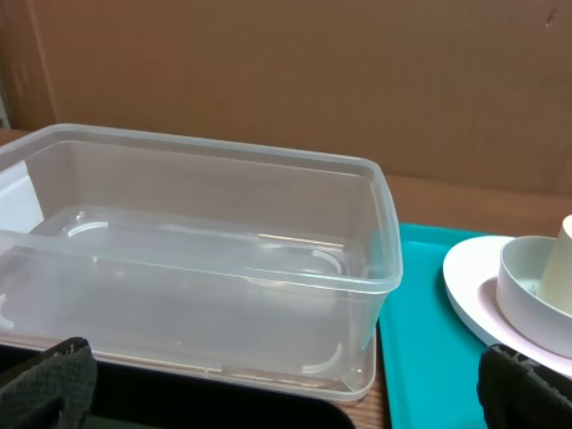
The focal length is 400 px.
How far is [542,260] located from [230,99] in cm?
45.0

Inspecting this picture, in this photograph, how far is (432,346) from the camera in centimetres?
31.6

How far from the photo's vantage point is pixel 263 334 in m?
0.267

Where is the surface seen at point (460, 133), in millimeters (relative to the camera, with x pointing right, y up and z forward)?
(250, 116, 573)

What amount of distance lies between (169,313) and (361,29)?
1.433ft

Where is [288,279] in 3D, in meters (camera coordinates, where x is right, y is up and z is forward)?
(0.001, -0.036, 0.223)

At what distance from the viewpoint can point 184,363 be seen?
0.936 ft

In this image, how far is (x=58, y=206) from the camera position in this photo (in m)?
0.400

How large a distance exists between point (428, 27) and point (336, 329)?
43.1 cm

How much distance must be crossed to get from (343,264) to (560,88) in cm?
39.8

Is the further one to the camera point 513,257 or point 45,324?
point 513,257

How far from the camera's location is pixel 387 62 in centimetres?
54.0

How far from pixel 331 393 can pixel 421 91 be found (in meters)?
0.435

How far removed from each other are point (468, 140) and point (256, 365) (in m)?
0.458

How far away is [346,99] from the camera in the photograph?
57.2 centimetres

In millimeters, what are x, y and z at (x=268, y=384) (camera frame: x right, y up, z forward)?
(-12, -117, 274)

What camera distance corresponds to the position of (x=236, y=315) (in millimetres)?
260

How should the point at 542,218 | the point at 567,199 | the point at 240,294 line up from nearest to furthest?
the point at 240,294, the point at 542,218, the point at 567,199

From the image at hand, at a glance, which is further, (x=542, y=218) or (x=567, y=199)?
(x=567, y=199)

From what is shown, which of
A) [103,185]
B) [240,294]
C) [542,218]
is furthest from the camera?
[542,218]

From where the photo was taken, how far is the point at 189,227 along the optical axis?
429mm

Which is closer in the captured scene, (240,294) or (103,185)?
(240,294)

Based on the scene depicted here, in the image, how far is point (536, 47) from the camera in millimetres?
507
